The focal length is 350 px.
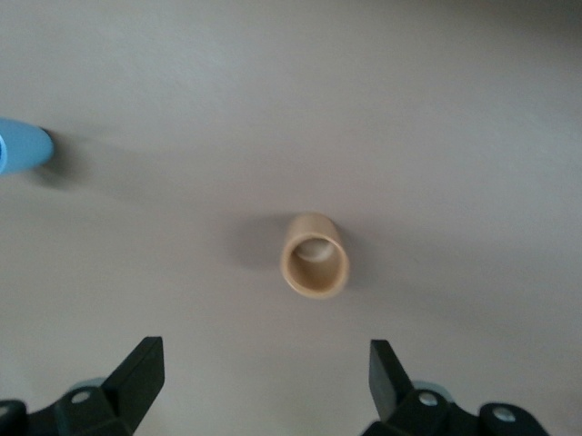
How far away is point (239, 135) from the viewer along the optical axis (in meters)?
0.514

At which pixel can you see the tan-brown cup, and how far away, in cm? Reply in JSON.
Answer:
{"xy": [315, 255], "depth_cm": 53.9}

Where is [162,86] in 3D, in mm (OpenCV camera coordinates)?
(-187, -189, 499)

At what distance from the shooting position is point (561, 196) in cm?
53.1

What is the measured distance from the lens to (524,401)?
0.616 m

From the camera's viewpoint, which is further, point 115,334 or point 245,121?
point 115,334

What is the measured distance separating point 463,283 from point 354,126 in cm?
30.8

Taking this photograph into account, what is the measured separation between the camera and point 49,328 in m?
0.589

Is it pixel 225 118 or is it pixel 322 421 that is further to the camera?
pixel 322 421

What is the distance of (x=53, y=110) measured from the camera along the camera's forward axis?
50.7 cm

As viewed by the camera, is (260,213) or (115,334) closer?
(260,213)

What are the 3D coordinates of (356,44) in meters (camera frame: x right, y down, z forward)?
(0.088, -0.243, 0.484)

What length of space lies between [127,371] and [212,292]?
0.463 metres

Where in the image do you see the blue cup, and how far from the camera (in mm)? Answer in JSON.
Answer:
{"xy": [24, 149], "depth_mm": 450}

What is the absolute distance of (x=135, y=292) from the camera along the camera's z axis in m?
0.572

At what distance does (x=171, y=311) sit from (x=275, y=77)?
15.87 inches

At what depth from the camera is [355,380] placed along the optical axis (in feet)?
1.996

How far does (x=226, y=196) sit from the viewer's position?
0.535 meters

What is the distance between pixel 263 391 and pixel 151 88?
0.524 m
